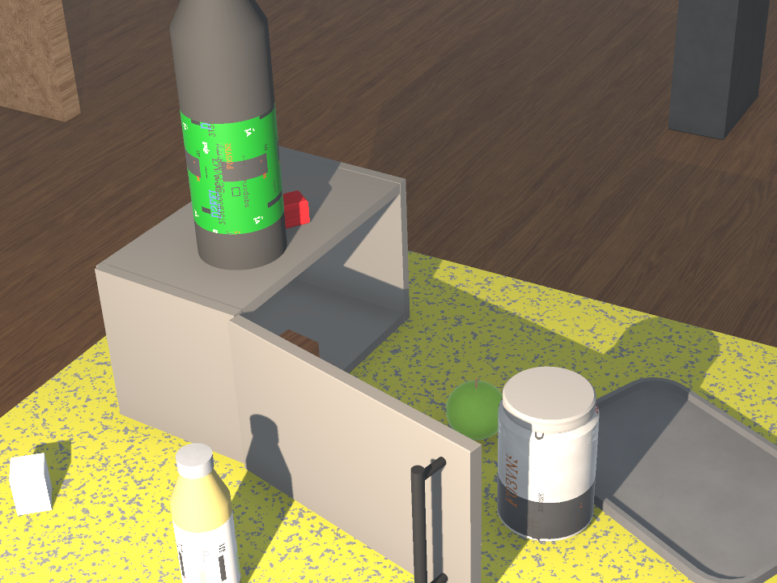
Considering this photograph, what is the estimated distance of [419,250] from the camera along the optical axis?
127.19 inches

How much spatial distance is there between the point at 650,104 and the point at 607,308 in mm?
2435

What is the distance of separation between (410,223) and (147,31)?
156.6 cm

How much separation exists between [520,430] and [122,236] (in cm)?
230.6

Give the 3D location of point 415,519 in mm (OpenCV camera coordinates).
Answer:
(22, 183, 1095)

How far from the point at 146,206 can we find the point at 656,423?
7.558 feet

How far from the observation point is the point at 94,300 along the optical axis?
3.096 metres

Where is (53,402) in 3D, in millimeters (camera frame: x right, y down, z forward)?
(-353, 117, 1435)

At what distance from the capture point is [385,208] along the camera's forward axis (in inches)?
58.00

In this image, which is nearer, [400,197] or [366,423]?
[366,423]

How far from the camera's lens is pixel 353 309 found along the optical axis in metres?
1.545

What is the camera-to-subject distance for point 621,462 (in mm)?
1317

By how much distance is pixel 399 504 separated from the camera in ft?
3.827

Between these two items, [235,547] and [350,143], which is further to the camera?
[350,143]

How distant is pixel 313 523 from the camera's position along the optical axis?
126.3cm

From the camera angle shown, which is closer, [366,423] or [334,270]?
[366,423]

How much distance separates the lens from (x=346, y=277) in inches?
61.28
